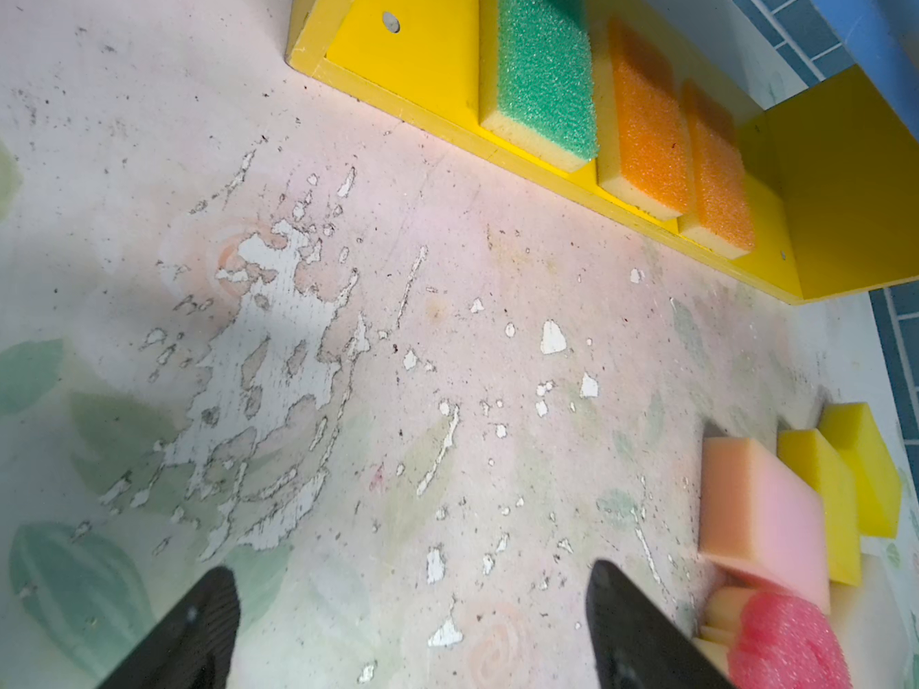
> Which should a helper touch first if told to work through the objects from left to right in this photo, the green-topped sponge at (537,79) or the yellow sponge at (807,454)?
the green-topped sponge
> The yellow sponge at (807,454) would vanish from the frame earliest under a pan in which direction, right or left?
left
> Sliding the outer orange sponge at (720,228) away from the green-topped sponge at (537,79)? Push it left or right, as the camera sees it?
right
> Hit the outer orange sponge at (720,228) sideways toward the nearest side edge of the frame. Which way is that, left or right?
right
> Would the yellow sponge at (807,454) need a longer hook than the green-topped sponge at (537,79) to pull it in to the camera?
yes
